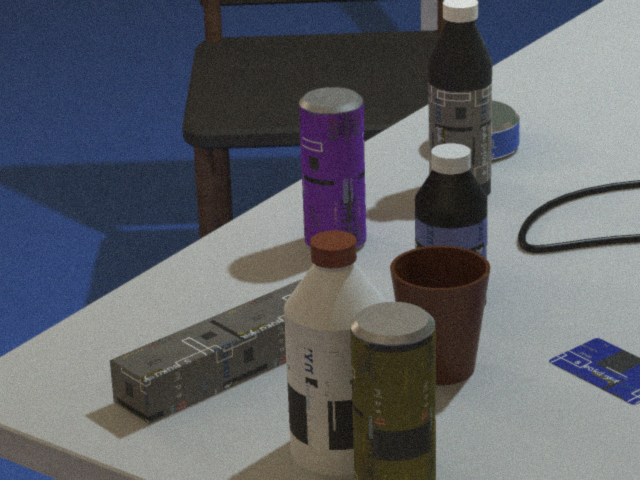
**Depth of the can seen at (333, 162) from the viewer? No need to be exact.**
Roughly 1.4 m.

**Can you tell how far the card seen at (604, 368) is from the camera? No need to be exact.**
Roughly 1.3 m.

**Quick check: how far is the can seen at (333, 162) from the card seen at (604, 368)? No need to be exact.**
Roughly 0.3 m.

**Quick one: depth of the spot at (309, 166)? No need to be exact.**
Roughly 1.5 m.

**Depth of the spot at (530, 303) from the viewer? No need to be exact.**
Roughly 1.4 m.

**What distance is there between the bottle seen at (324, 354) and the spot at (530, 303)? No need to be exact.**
Roughly 0.3 m.

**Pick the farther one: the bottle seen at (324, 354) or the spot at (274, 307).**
The spot at (274, 307).

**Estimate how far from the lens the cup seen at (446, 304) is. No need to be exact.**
Roughly 1.2 m.

